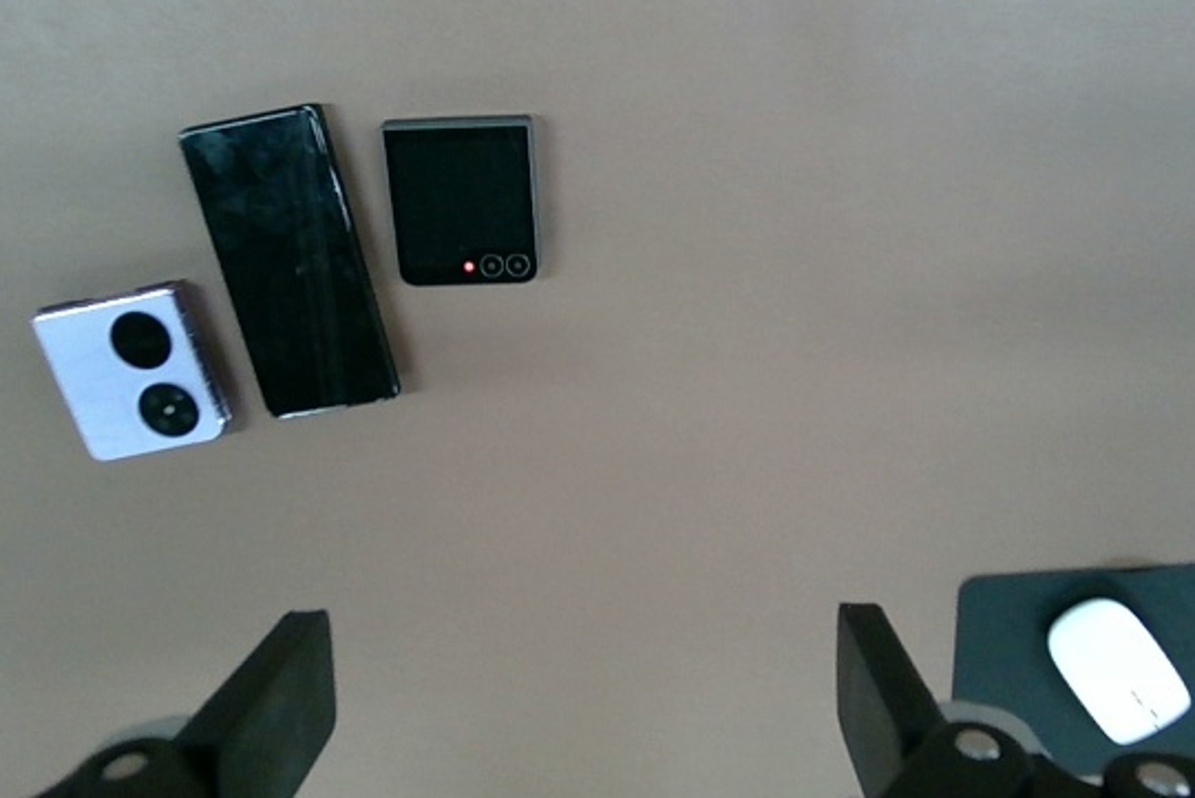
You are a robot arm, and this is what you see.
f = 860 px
The span of the black flip phone at 266,173 along its longest direction is 15.6 centimeters.
The black flip phone at 266,173 measures 7.3 centimeters across.
